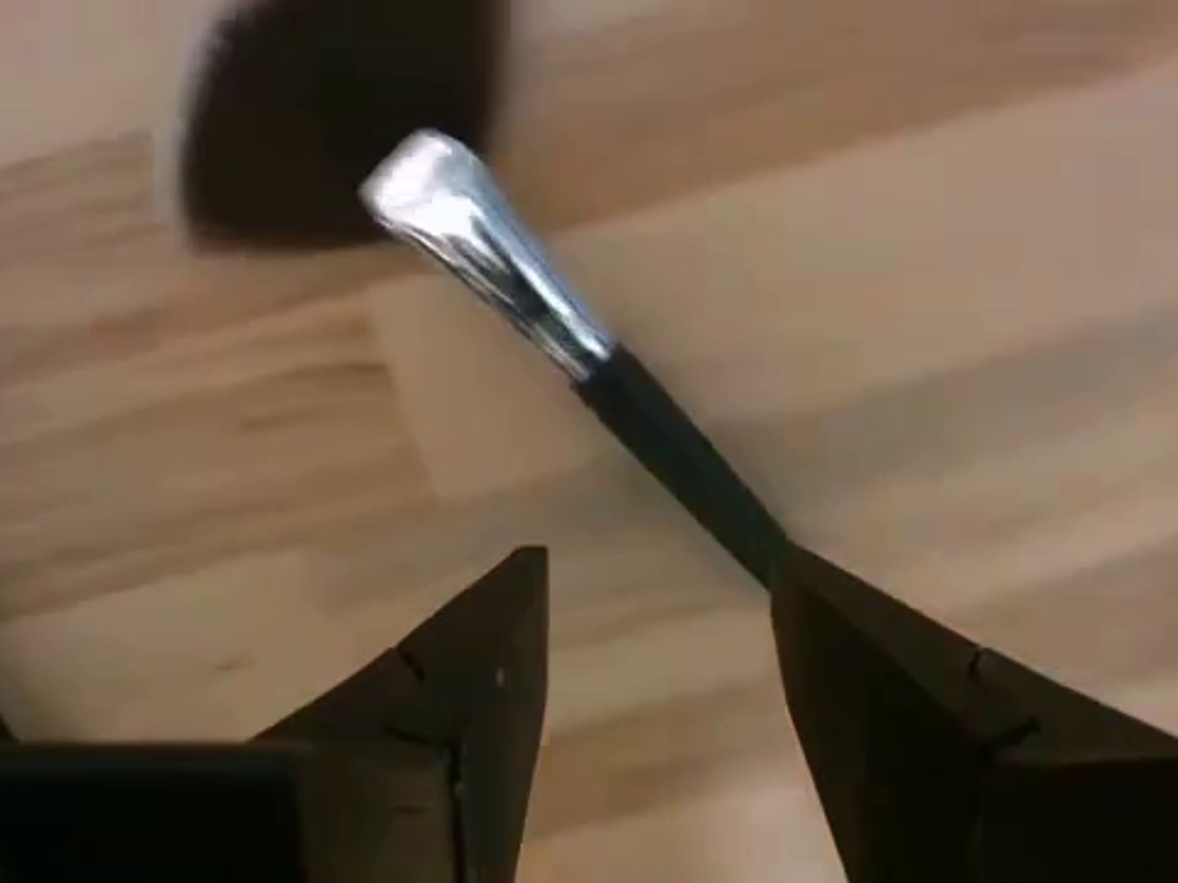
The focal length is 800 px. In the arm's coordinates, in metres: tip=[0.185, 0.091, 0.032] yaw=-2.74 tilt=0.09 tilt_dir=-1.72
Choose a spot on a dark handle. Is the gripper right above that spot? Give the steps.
Dark handle: at (624, 393)
Spot straight below the gripper: (635, 480)
Gap right in the picture ~ -0.003 m
Gap up in the picture ~ 0.019 m
Picture right, in the arm's axes = (cos(yaw), sin(yaw)) = (cos(-2.74), sin(-2.74)) = (-0.920, -0.391)
Picture up, in the arm's axes = (-sin(yaw), cos(yaw)) = (0.391, -0.920)
Move = gap right * picture right + gap up * picture up = -0.003 * (-0.920, -0.391) + 0.019 * (0.391, -0.920) = (0.010, -0.016) m
Target = tip + move = (0.185, 0.091) + (0.010, -0.016) = (0.195, 0.075) m
Length of the move = sqrt(0.010**2 + (-0.016)**2) = 0.019 m
Lined up (within 0.02 m)? 0.019 < 0.02, so yes
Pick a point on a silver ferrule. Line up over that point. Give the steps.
Silver ferrule: at (433, 197)
Spot straight below the gripper: (635, 480)
Gap right in the picture ~ -0.035 m
Gap up in the picture ~ 0.053 m
Picture right, in the arm's axes = (cos(yaw), sin(yaw)) = (cos(-2.74), sin(-2.74)) = (-0.920, -0.391)
Picture up, in the arm's axes = (-sin(yaw), cos(yaw)) = (0.391, -0.920)
Move = gap right * picture right + gap up * picture up = -0.035 * (-0.920, -0.391) + 0.053 * (0.391, -0.920) = (0.053, -0.035) m
Target = tip + move = (0.185, 0.091) + (0.053, -0.035) = (0.238, 0.056) m
Length of the move = sqrt(0.053**2 + (-0.035)**2) = 0.064 m
Lined up before moving (within 0.02 m)? 0.064 >= 0.02, so no
